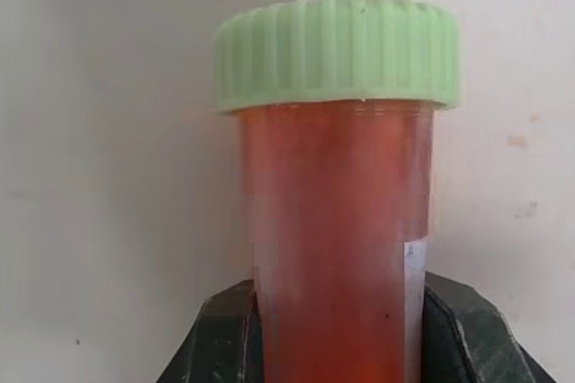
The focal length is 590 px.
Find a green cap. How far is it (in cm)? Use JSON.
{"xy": [339, 53], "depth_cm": 7.1}
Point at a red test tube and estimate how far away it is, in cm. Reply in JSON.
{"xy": [339, 334], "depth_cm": 7.8}
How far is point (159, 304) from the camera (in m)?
0.10
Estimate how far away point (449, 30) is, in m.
0.08
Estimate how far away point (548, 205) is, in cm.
10.1
